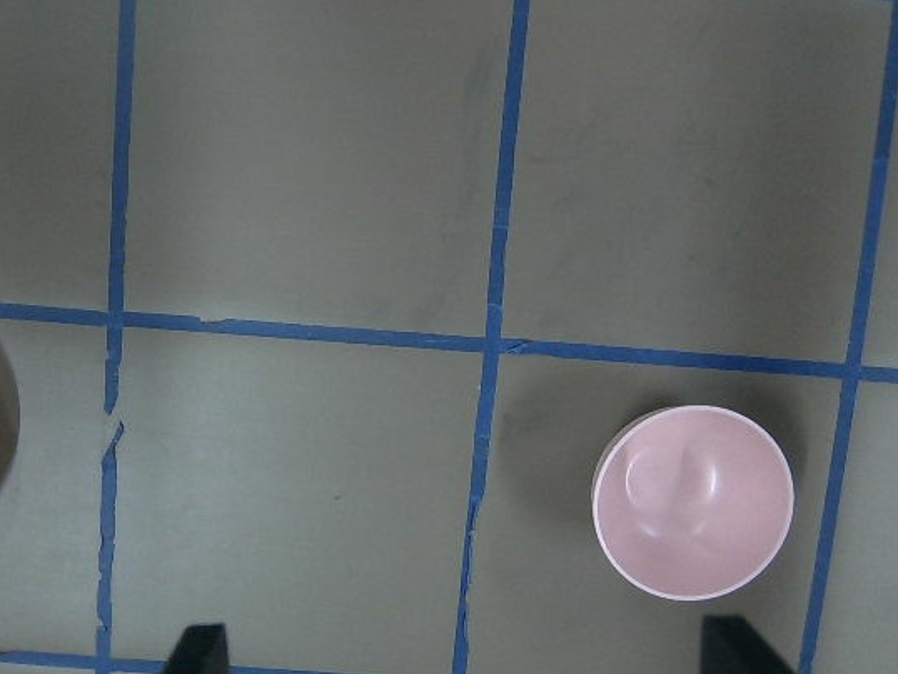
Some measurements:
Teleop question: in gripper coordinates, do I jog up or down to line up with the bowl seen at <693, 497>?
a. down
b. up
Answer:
a
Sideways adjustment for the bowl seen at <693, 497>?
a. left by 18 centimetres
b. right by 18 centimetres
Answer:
b
